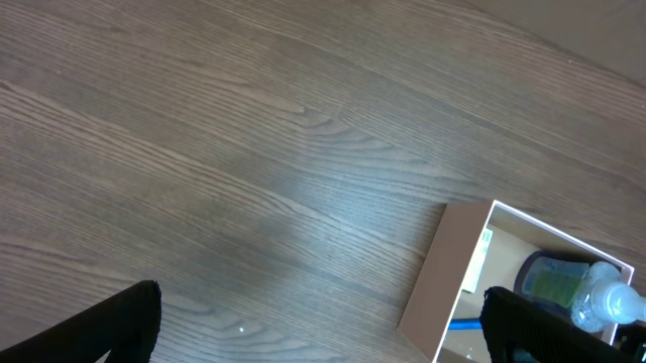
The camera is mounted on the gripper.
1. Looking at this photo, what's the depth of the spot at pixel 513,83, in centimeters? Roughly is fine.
49 centimeters.
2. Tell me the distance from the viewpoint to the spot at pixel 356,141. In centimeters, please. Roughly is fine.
Its depth is about 45 centimeters.
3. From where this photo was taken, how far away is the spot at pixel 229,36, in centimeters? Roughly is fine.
Around 44 centimeters.
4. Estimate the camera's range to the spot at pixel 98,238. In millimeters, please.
It's about 395 millimeters away.
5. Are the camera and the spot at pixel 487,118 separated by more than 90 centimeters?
No.
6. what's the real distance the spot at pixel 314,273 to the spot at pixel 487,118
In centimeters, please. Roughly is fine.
33 centimeters
